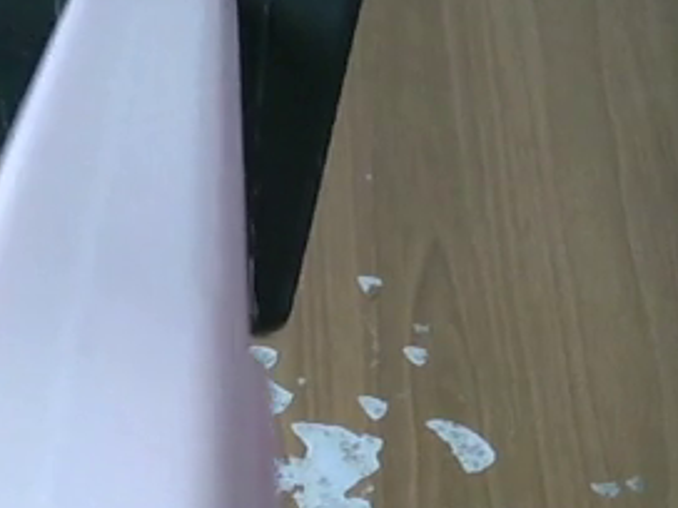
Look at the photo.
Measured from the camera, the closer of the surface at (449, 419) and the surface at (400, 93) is the surface at (449, 419).
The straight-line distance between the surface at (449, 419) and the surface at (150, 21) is 12 in.
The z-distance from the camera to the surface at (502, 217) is 16 in.
